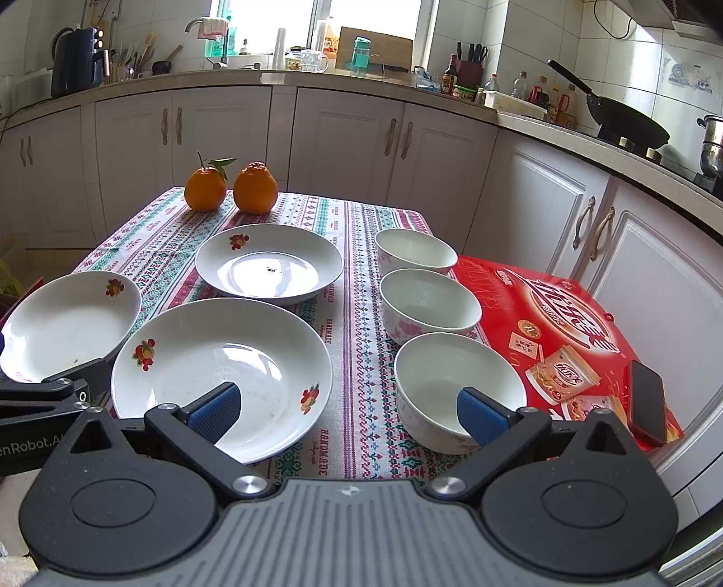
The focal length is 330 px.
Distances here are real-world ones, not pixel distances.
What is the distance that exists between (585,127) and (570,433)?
5.385 ft

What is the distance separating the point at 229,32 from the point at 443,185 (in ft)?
4.071

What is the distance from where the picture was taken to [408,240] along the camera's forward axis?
0.470m

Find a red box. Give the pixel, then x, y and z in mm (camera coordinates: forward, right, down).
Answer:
[565,334], at (438, 328, 37)

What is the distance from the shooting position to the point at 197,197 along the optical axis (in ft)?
1.721

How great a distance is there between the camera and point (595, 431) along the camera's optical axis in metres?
0.070

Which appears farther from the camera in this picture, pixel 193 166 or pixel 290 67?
pixel 290 67

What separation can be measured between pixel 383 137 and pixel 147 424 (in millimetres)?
1208

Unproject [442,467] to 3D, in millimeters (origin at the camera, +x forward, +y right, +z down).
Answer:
(234, 71, 122)

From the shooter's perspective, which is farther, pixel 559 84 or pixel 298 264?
pixel 559 84

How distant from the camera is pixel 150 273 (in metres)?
0.384

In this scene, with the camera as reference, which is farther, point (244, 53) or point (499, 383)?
point (244, 53)

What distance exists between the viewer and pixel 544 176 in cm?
81.5

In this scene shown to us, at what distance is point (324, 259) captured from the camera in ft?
1.423

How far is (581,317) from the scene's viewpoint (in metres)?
0.485

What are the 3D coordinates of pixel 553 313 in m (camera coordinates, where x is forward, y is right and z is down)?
(0.476, 0.330, 0.005)

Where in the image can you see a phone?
(648,402)

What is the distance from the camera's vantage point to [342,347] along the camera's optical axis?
333mm

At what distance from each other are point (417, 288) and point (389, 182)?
93.3cm
